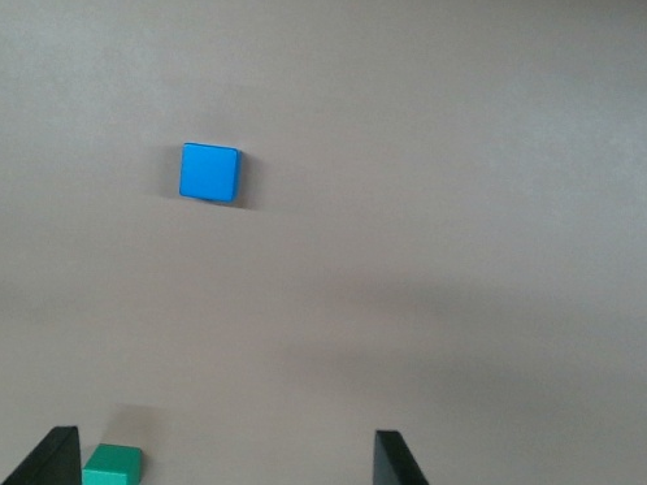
How far apart sideways are the gripper tips and the blue block at (x=208, y=165), and in what direction (inches)?
Answer:
1.5 inches to the left
Tell me the distance between the camera and the blue block at (x=208, y=165). (in inches)
Answer:
18.2 inches
up/down in my cam frame to face the blue block at (x=208, y=165)
Answer:
up
